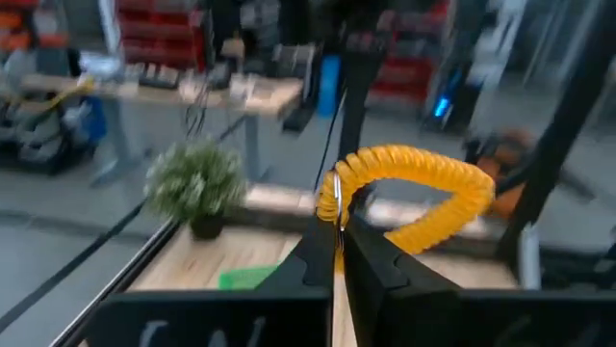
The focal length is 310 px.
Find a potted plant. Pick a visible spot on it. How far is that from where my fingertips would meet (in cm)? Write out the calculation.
Where the fingertips would meet: pixel (339, 230), depth ~ 11.0 cm
Potted plant: pixel (195, 186), depth ~ 56.8 cm
Forward = object depth - fingertip depth = 56.8 - 11.0 = 45.8 cm
Right of the fingertips ~ -21.9 cm
Down from the fingertips ~ -0.1 cm
Distance = sqrt(forward**2 + right**2 + down**2) = sqrt(45.8**2 + (-21.9)**2 + (-0.1)**2) = 50.8 cm
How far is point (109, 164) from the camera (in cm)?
267.4
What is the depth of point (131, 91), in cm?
203.7
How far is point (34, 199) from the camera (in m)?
2.19
